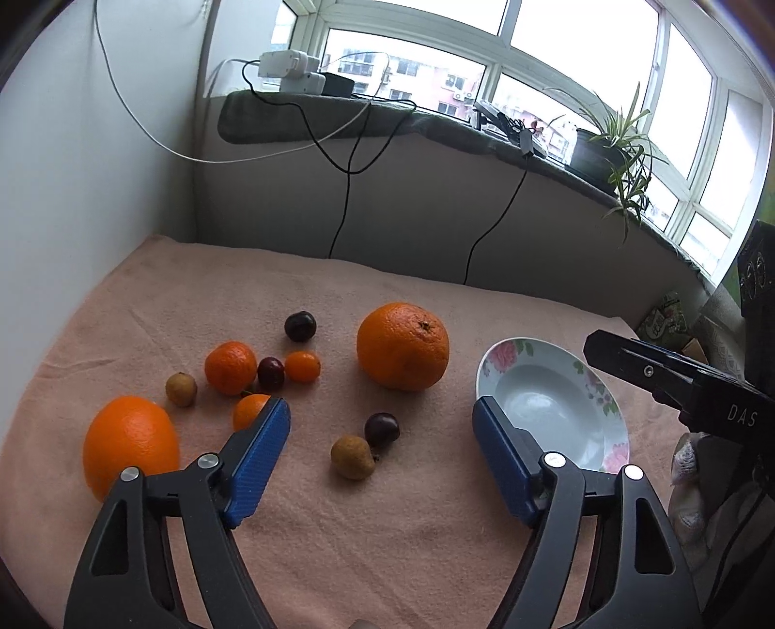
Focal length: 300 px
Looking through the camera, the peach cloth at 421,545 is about 5.8 in away.
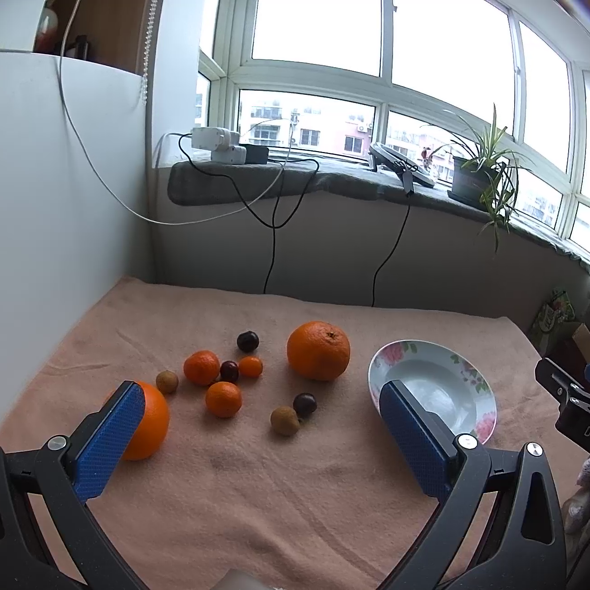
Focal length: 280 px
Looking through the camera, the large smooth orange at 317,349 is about 11.6 in away.
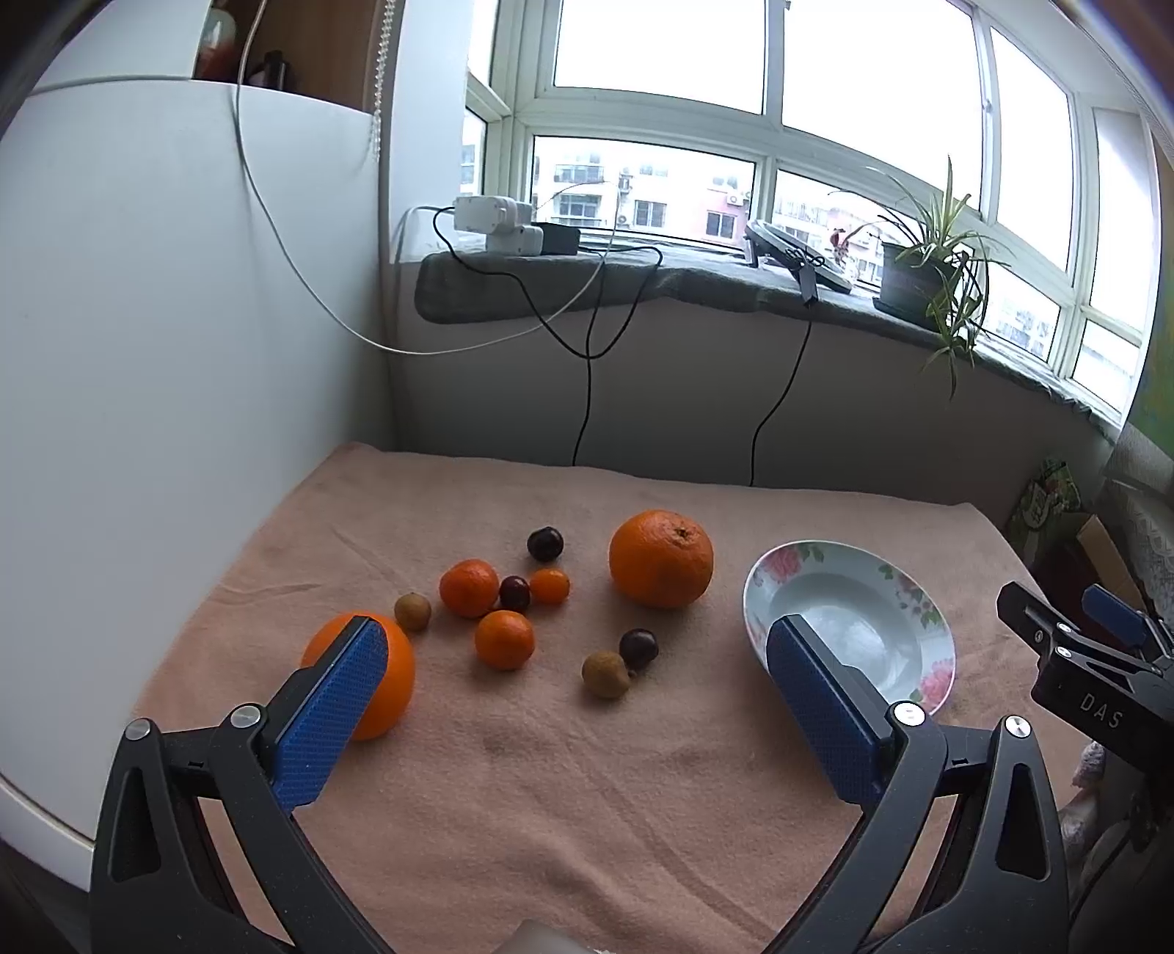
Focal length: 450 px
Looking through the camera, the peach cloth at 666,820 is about 7.2 in away.
